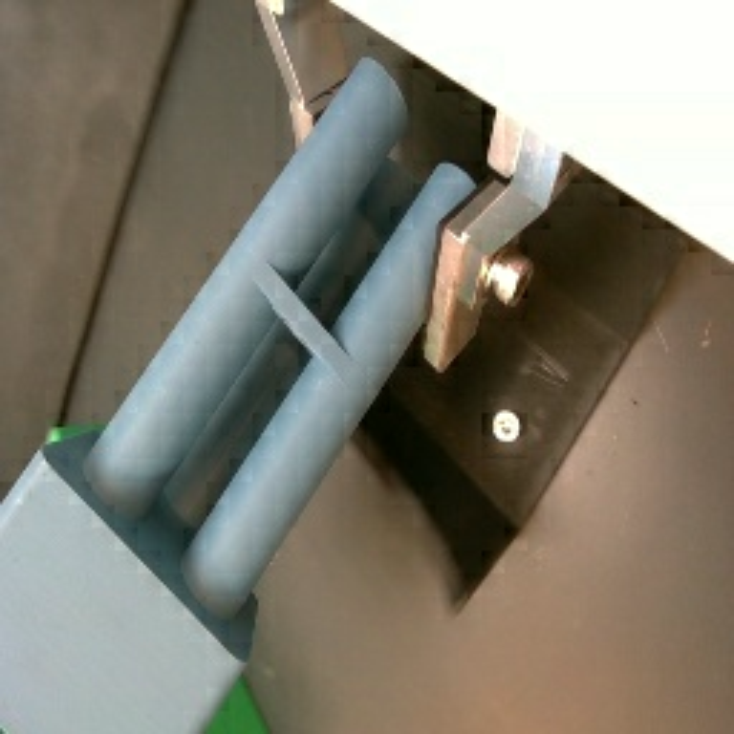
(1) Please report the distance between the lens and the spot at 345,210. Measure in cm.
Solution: Close to 12.7cm.
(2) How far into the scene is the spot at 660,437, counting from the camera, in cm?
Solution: 16.9cm, roughly.
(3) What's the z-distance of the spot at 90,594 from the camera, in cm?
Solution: About 11.2cm.
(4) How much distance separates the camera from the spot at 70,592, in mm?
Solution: 111mm, roughly.
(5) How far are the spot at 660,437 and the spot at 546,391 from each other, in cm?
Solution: 4.3cm or so.
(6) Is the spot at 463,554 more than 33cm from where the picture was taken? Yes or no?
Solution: no
